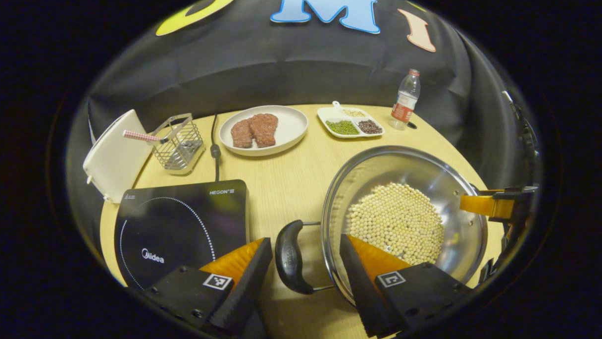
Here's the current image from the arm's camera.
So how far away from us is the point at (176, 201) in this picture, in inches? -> 6
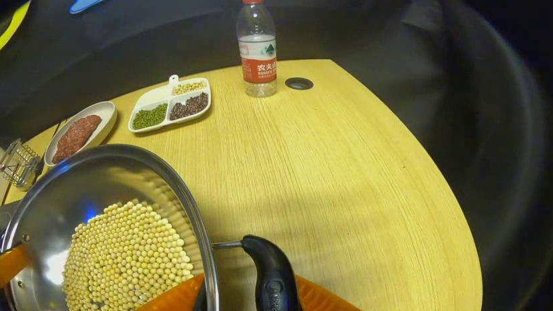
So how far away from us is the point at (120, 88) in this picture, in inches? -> 16
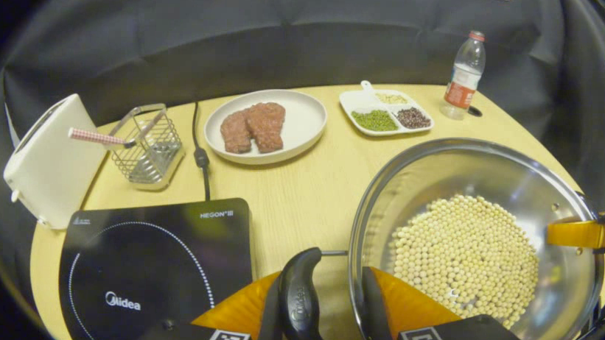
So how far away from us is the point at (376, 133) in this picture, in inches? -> 15
